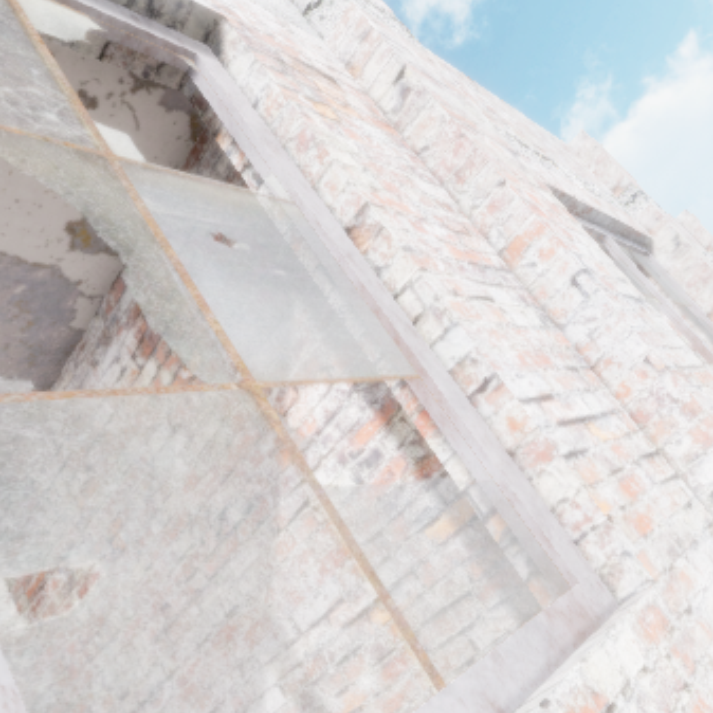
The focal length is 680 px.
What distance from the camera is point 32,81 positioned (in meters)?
2.62

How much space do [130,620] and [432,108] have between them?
2.86 m

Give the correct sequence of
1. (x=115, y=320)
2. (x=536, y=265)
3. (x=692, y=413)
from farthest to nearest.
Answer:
(x=115, y=320), (x=536, y=265), (x=692, y=413)

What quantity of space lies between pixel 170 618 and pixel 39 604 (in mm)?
1218

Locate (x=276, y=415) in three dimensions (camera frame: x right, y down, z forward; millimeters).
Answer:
(-314, 255, 2869)

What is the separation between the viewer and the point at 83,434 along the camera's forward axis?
3.78 metres

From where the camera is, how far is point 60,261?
10.9 feet

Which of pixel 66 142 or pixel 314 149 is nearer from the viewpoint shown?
pixel 314 149

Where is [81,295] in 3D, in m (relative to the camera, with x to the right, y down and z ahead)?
(-1.29, -0.28, 3.54)

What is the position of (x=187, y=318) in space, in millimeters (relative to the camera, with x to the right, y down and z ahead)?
(-736, -157, 3222)

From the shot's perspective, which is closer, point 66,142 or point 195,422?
point 66,142

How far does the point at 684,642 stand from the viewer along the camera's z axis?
137cm

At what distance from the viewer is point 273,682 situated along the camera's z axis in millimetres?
2901

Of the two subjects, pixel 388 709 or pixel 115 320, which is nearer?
pixel 388 709

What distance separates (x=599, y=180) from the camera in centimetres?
667

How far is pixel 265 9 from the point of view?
282 centimetres

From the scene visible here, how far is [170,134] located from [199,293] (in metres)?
0.66

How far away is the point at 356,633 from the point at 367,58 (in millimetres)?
2338

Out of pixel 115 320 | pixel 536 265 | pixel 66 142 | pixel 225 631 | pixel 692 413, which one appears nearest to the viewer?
pixel 692 413

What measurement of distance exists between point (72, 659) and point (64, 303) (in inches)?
77.8

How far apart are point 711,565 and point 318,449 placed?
151 centimetres

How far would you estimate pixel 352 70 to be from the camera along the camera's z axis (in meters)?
2.98

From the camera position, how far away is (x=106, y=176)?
121 inches
